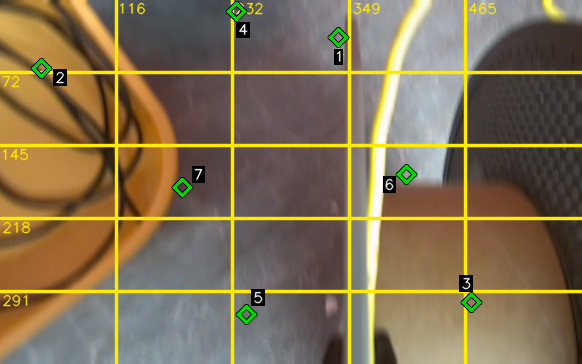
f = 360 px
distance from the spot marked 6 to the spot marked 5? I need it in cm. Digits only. 14.2
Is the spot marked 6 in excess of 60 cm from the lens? No
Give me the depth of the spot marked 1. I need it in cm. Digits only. 27.9
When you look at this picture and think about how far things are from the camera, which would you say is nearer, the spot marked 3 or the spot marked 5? spot marked 3
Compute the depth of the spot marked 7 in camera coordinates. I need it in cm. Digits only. 24.9
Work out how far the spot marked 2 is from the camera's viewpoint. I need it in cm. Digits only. 24.6
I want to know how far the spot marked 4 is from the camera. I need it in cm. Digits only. 27.2
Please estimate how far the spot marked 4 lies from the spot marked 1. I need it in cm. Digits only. 7.8
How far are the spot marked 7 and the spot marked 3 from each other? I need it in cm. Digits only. 19.3
